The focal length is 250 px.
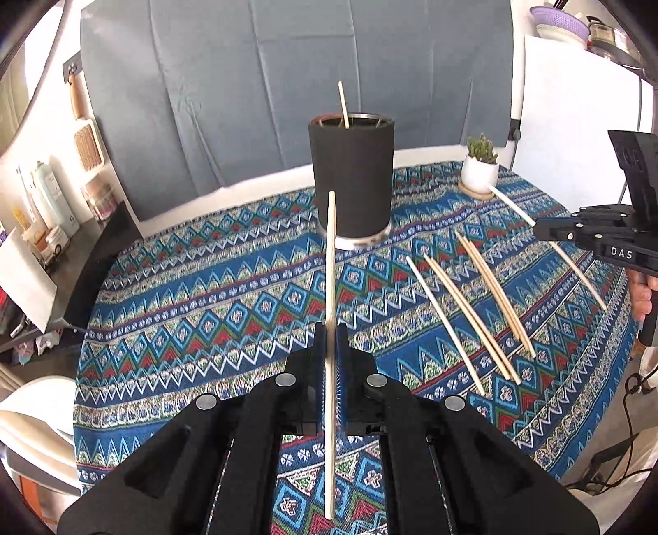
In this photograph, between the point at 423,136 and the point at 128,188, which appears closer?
the point at 128,188

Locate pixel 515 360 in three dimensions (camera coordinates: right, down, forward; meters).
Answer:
(0.198, 0.098, 0.201)

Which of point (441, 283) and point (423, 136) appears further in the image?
point (423, 136)

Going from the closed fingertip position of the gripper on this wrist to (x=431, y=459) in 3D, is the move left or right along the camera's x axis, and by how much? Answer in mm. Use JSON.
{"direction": "right", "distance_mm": 25}

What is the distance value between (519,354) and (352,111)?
0.554 metres

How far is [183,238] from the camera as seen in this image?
40.3 centimetres

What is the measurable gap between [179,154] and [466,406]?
1.951 ft

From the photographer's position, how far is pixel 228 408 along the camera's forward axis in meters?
0.067

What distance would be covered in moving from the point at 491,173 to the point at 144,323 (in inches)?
24.75

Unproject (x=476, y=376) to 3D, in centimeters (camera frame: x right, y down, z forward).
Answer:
(14.1, 10.4, 19.6)

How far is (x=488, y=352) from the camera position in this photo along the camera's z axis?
0.215 metres

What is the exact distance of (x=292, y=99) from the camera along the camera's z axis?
1.452ft

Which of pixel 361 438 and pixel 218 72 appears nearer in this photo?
pixel 361 438

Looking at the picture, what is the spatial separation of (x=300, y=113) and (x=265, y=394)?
1.790ft

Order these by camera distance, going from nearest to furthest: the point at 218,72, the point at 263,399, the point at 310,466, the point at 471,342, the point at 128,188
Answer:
the point at 263,399 < the point at 310,466 < the point at 471,342 < the point at 218,72 < the point at 128,188

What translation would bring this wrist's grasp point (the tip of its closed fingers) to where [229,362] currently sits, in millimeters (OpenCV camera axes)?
(-102, 63, 107)

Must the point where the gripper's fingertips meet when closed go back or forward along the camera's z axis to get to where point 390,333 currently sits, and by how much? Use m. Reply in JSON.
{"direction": "forward", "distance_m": 0.117}

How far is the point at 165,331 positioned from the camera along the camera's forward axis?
266mm

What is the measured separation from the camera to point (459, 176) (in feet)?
1.634

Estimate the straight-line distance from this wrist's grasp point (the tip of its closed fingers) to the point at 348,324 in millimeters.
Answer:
136

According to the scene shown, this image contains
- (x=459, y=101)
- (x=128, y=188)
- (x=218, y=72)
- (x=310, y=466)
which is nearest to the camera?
(x=310, y=466)

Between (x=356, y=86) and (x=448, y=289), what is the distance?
47.0cm

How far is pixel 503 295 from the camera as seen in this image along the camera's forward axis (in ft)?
0.852

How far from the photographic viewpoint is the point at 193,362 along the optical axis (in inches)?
9.29

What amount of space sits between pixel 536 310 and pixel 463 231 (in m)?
0.172

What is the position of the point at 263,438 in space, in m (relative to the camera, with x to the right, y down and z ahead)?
(-0.016, 0.043, 0.052)

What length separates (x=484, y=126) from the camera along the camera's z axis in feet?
1.984
